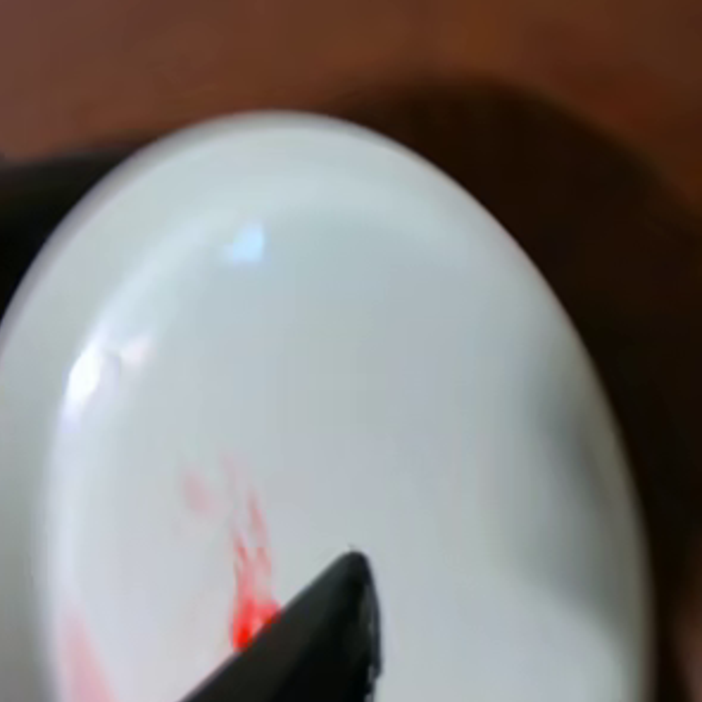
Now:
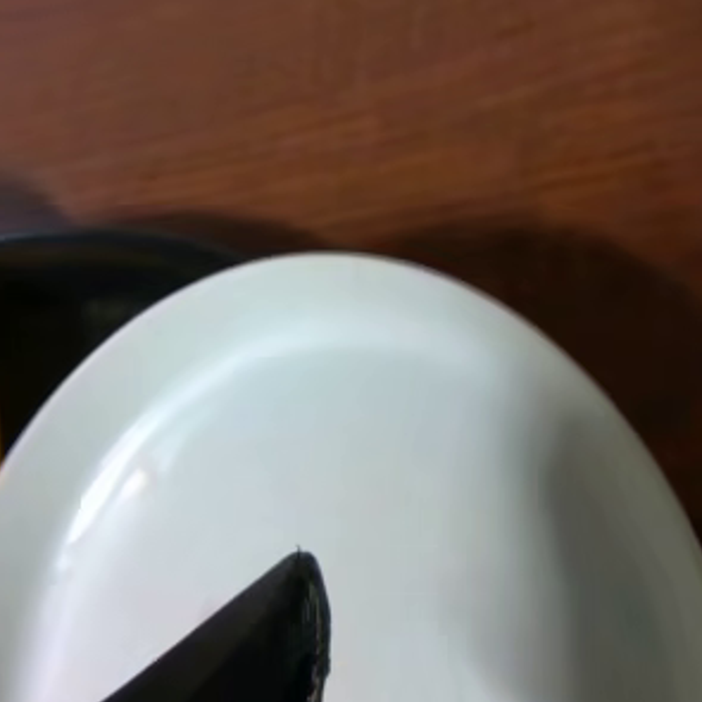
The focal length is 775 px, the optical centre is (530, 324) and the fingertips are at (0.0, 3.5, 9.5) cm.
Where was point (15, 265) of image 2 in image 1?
out of view
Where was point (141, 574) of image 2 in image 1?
[130, 457]
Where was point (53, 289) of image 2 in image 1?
[6, 230]
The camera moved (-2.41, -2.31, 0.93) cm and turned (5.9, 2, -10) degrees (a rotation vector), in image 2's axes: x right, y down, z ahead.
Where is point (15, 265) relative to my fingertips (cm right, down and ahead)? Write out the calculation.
Match in image 1: out of view, so can't triangulate
Depth by eye ≈ 21.5 cm
Right of the camera ≈ -14.5 cm
Down from the camera ≈ -1.7 cm
Offset = (right, down, depth) − fingertips = (-14.5, -1.7, 21.5) − (0.0, 3.5, 9.5) = (-14.5, -5.2, 12.0) cm
Is that point where the fingertips would close? no
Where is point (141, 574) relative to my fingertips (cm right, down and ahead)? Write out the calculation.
Match in image 1: (130, 457)
Lens distortion: small
Corrected for the turn = (130, 457) rotated by (-5.9, -2, 10) degrees = (62, 466)
Disparity in y = 466 − 574 = -108 px
Pixels from centre = 466 − 324 = 142 px
Depth = (focal length × move down − pixels from centre × move ahead) / disparity = (775 × (-2.31) − 142 × 0.93) / (-108) = (-1790.25 − 132.06) / (-108) = -1922.31 / (-108) = 17.8 cm
Right of the camera = (x − centre x) × depth / focal length = (141 − 530) × 17.8 / 775 = -8.9 cm
Down from the camera = (y − centre y) × depth / focal length = (574 − 324) × 17.8 / 775 = 5.7 cm
Offset = (right, down, depth) − fingertips = (-8.9, 5.7, 17.8) − (0.0, 3.5, 9.5) = (-8.9, 2.2, 8.3) cm
Is that point where the fingertips would close? no
